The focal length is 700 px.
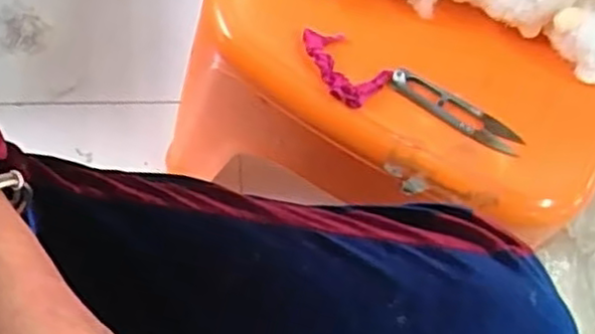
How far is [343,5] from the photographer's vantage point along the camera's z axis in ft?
1.786

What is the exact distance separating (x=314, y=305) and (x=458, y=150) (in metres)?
0.218

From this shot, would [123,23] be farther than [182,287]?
Yes

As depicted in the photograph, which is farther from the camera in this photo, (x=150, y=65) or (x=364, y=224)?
(x=150, y=65)

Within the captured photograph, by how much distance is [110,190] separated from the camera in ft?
1.211

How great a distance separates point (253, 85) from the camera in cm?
52.5

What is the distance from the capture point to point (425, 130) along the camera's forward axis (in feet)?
1.699

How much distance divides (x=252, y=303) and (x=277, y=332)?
19mm

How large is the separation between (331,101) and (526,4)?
15.6 cm

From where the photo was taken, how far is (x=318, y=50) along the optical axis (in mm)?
511

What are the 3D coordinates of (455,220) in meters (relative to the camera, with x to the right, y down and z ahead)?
(0.084, 0.029, 0.386)

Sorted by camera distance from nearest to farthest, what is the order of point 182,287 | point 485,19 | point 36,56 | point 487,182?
point 182,287
point 487,182
point 485,19
point 36,56

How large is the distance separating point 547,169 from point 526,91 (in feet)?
0.202

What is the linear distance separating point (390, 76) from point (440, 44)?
5.0 cm

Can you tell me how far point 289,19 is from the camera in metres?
0.532

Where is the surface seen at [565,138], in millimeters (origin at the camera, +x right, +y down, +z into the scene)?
(193, -21, 531)

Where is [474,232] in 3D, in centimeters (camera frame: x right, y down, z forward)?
(9.2, 3.5, 37.8)

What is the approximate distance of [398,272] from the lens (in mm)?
350

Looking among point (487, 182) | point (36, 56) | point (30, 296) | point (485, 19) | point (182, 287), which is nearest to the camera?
point (30, 296)

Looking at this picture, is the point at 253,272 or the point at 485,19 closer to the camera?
the point at 253,272

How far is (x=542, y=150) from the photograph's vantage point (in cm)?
52.3

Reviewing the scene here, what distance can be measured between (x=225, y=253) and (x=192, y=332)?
42 mm

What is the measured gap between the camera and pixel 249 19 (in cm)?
53.9
